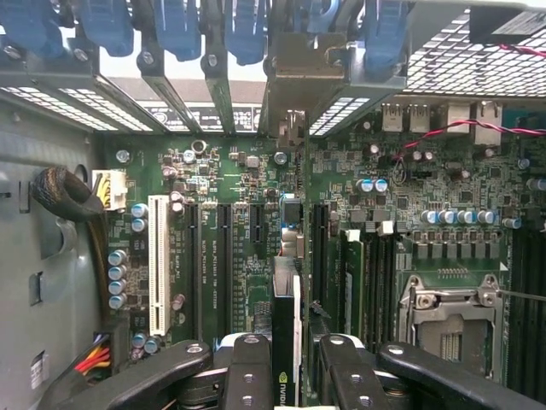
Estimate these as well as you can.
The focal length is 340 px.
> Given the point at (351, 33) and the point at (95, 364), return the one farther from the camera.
The point at (95, 364).
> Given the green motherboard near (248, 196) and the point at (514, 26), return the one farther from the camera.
The green motherboard near (248, 196).
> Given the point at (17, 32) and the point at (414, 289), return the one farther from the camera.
The point at (414, 289).
